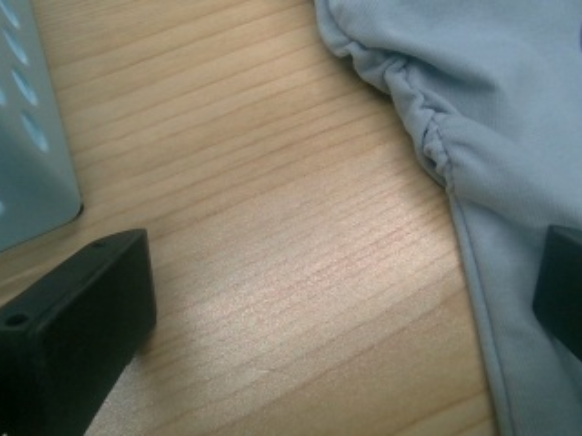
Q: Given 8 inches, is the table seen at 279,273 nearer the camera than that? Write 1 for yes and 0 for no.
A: 1
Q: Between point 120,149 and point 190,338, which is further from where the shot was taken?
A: Point 120,149
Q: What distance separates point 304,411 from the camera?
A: ~3.6 inches
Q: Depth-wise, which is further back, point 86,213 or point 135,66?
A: Point 135,66
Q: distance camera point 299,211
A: ~4.4 inches
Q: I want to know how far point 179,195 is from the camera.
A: ~4.5 inches
